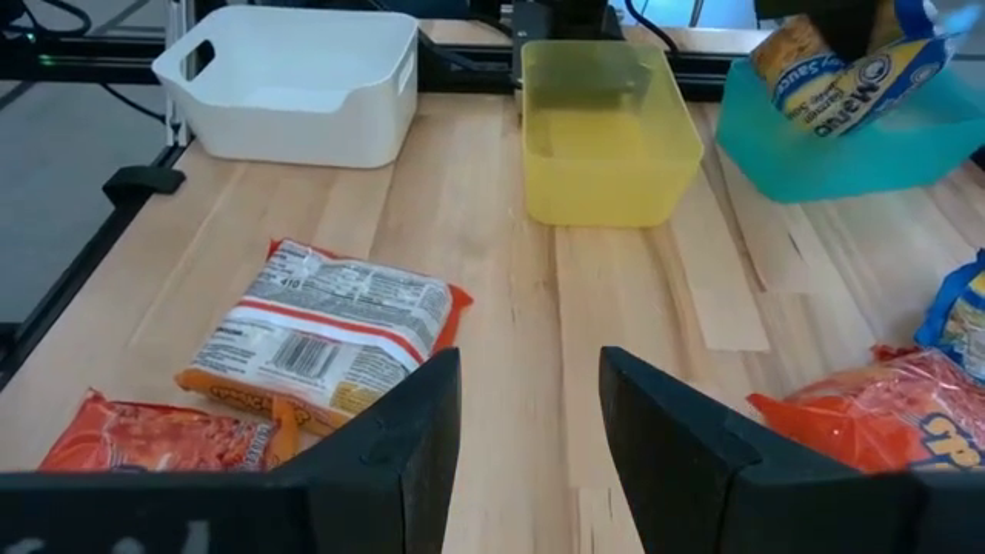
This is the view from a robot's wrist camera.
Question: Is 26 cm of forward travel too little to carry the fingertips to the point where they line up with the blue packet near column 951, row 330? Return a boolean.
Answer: false

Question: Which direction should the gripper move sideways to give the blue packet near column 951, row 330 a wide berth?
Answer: left

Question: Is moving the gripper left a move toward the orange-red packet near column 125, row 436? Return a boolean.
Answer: true

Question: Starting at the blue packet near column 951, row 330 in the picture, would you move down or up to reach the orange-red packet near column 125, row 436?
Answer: down

